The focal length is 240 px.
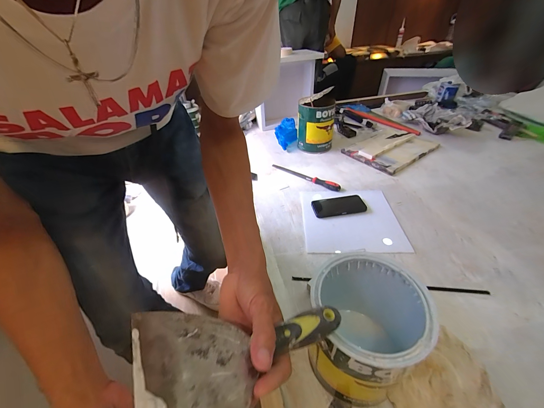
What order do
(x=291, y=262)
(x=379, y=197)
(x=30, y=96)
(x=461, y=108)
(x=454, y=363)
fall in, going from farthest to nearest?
(x=461, y=108), (x=379, y=197), (x=291, y=262), (x=454, y=363), (x=30, y=96)

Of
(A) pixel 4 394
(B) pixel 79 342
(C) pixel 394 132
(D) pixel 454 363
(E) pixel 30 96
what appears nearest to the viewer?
(E) pixel 30 96

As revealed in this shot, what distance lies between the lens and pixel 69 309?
1.026 feet

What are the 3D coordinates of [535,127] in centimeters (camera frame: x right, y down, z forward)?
(132.4, -38.4, 121.1)

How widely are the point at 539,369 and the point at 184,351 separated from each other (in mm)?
636

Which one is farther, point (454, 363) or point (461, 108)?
point (461, 108)

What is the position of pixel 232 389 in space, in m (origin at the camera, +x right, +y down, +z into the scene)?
(-0.034, 0.158, 0.205)

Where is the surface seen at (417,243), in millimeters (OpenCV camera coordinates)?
(408, 112, 675)

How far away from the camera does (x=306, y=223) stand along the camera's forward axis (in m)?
0.755

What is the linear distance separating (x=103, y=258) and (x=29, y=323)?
0.509 ft

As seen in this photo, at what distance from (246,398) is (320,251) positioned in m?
0.489

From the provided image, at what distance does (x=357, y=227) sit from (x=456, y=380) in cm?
39.2

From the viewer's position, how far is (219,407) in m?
0.193

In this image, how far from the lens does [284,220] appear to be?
2.507 feet

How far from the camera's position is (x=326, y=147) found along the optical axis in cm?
110.4

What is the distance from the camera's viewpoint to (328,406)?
0.407 metres

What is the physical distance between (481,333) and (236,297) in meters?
0.530

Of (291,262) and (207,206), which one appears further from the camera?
(291,262)

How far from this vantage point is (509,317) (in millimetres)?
520

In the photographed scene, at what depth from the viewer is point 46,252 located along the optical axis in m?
0.323

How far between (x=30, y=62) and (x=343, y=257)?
0.417 meters

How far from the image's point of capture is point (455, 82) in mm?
1565
